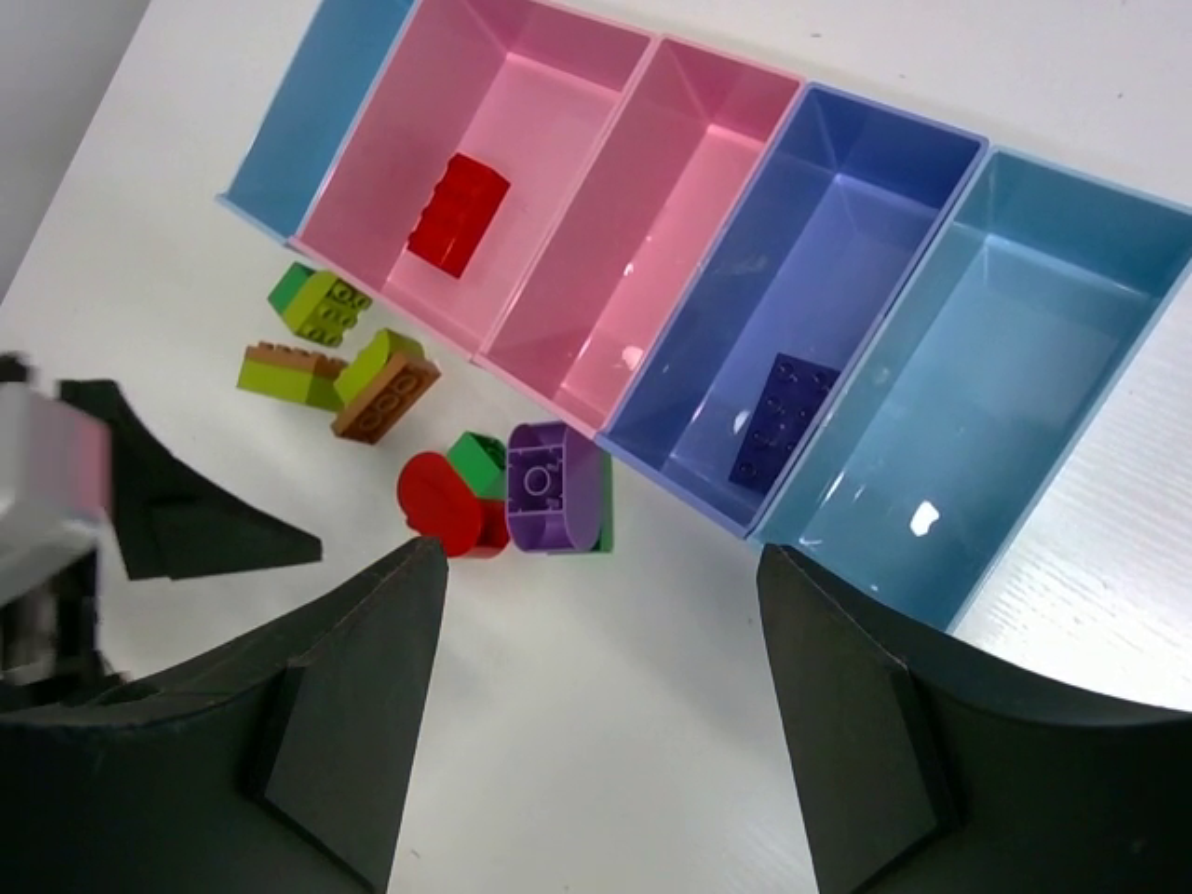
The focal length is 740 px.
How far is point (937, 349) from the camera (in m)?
0.32
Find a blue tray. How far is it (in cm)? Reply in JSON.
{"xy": [1049, 274], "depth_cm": 30.1}
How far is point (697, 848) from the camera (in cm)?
33.1
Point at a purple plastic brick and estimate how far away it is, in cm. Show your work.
Position in the image: (552, 464)
Opposite edges: (507, 487), (600, 487)
Apparent span = 600 - 507 = 93 px
Real span ≈ 4.5 cm
Depth = focal length * real span / apparent span = 740 * 4.5 / 93 = 35.8 cm
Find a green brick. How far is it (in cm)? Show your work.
Position in the image: (477, 455)
Opposite edges: (476, 434), (476, 496)
Apparent span = 496 - 434 = 62 px
Real span ≈ 3.2 cm
Depth = focal length * real span / apparent span = 740 * 3.2 / 62 = 38.2 cm
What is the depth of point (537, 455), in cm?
34.2
